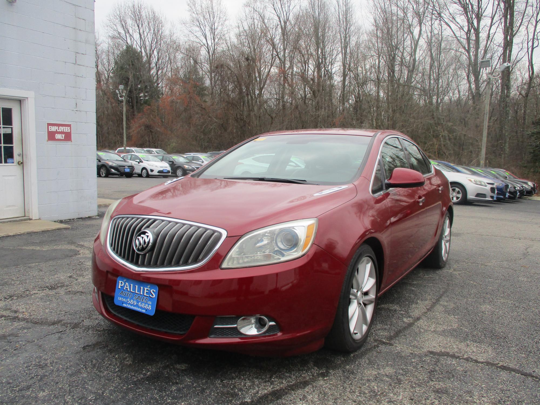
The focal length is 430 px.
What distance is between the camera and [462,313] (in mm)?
3695

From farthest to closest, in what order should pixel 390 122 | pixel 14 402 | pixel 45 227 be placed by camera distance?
pixel 390 122 → pixel 45 227 → pixel 14 402

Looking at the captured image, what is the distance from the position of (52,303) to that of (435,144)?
26.8 metres

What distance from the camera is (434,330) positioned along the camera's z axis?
3289mm

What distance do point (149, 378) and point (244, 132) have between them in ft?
123

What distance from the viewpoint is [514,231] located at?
8641 millimetres

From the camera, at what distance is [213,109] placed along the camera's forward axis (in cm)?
4003

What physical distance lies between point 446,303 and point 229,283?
2.54m

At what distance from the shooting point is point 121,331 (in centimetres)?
306

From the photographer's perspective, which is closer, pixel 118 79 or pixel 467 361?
pixel 467 361

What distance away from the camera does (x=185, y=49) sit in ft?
137

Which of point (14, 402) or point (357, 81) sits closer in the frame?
point (14, 402)

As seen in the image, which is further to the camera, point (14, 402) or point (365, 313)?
point (365, 313)

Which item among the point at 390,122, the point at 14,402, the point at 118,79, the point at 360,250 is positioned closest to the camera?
the point at 14,402

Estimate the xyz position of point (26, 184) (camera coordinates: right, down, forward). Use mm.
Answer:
(-4298, -312, 7578)

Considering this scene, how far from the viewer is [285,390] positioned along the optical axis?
2.37m

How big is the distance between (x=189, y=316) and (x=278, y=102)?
34.8m

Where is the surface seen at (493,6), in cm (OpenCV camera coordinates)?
(1481, -1300, 2852)

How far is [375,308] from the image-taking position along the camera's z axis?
328 cm

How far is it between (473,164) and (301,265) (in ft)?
93.7

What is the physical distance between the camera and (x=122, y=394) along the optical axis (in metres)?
2.28

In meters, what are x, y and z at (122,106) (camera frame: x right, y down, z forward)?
(-17.32, -11.22, 50.34)

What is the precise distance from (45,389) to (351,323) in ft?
5.95
